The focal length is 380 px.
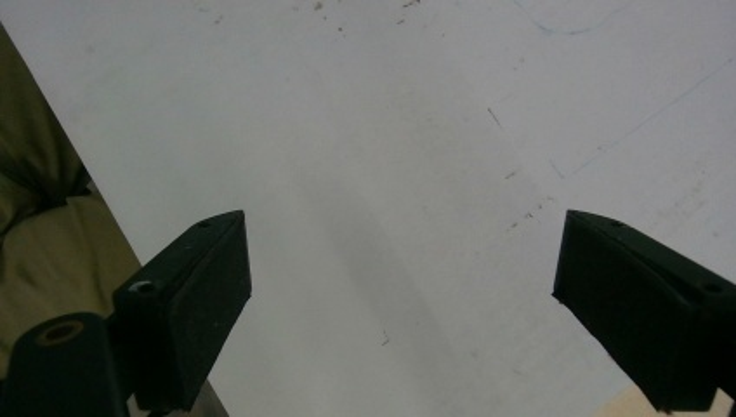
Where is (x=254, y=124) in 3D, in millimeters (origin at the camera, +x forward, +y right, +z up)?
(244, -73, 54)

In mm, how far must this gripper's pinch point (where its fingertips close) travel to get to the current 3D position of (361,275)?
124

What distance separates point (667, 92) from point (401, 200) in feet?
0.630

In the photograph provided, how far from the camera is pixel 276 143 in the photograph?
0.242 meters

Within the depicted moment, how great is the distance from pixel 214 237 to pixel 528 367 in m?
0.211

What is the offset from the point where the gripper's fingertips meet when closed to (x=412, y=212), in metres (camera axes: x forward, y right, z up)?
(0.124, 0.019, 0.004)

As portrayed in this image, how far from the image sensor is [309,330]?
226 mm

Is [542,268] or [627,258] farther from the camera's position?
[542,268]

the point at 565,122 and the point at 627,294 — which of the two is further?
the point at 565,122

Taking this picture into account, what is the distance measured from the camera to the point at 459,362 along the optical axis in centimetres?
22.4

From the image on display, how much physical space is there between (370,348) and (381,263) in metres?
0.051

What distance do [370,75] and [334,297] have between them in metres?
0.145

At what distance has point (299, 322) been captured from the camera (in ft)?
0.744

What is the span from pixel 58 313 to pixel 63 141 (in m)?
0.199

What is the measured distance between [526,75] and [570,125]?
0.044m

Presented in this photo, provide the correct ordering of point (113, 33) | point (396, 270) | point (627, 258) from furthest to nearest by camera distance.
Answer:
point (113, 33)
point (396, 270)
point (627, 258)

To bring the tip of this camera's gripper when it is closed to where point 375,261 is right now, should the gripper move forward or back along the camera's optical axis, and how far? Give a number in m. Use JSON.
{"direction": "forward", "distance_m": 0.120}

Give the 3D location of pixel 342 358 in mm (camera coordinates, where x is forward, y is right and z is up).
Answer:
(224, -15, -90)

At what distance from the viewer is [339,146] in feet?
0.795

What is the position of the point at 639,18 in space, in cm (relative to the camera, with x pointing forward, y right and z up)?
(25.6, 18.6, 13.0)

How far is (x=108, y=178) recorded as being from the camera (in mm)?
238

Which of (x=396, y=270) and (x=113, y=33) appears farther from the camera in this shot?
(x=113, y=33)

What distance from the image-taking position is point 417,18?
0.255m

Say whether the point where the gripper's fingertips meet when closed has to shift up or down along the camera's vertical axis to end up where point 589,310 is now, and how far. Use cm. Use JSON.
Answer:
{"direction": "down", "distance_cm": 1.7}

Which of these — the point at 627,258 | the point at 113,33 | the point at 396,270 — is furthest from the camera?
the point at 113,33

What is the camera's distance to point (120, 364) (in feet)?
0.200

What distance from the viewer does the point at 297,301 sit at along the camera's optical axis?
9.00 inches
